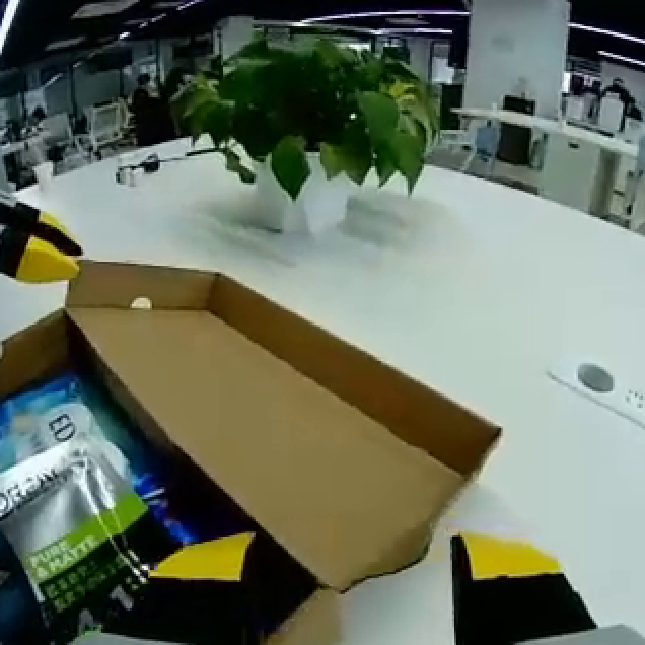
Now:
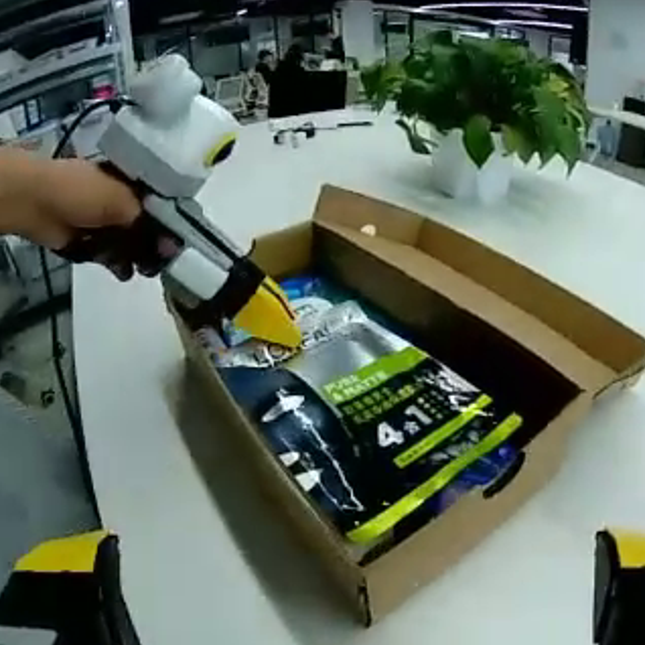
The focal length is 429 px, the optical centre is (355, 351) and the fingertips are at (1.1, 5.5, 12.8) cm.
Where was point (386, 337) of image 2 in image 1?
[107, 484]
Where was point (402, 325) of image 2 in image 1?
[148, 447]
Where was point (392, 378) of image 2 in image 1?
[101, 546]
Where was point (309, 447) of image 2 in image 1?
[11, 637]
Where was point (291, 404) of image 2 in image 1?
out of view
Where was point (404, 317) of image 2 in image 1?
[151, 435]
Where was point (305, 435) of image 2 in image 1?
[7, 622]
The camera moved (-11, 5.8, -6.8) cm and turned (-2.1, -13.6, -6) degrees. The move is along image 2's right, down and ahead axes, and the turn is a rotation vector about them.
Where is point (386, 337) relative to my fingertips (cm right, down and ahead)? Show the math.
Same point in image 1: (107, 484)
Lens distortion: too large to triangulate
Depth by eye ≈ 29.4 cm
Right of the camera = (x - centre x) · depth / focal length = (386 - 355) · 29.4 / 429 = 2.1 cm
Down from the camera = (y - centre y) · depth / focal length = (337 - 351) · 29.4 / 429 = -1.0 cm
Offset = (right, down, depth) - fingertips = (2.1, -1.0, 29.4) - (1.1, 5.5, 12.8) = (1.0, -6.5, 16.6) cm
Between the fingers? no
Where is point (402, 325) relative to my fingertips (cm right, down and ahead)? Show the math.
Same point in image 1: (148, 447)
Lens distortion: too large to triangulate
Depth by eye ≈ 32.9 cm
Right of the camera = (x - centre x) · depth / focal length = (402 - 355) · 32.9 / 429 = 3.6 cm
Down from the camera = (y - centre y) · depth / focal length = (325 - 351) · 32.9 / 429 = -2.0 cm
Offset = (right, down, depth) - fingertips = (3.6, -2.0, 32.9) - (1.1, 5.5, 12.8) = (2.5, -7.5, 20.1) cm
Between the fingers? no
